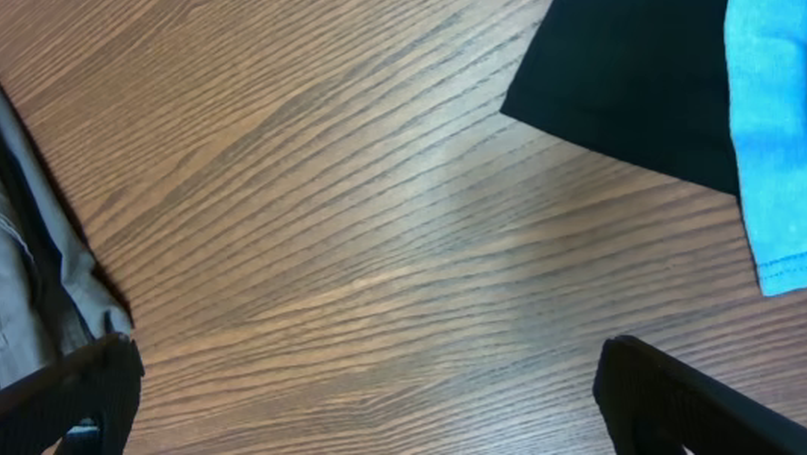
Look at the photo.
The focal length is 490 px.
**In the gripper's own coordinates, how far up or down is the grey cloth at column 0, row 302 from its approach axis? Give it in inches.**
down 7.4 in

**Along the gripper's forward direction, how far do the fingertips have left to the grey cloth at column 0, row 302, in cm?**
24.9 cm

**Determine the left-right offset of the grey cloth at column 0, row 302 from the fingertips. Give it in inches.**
left 12.0 in

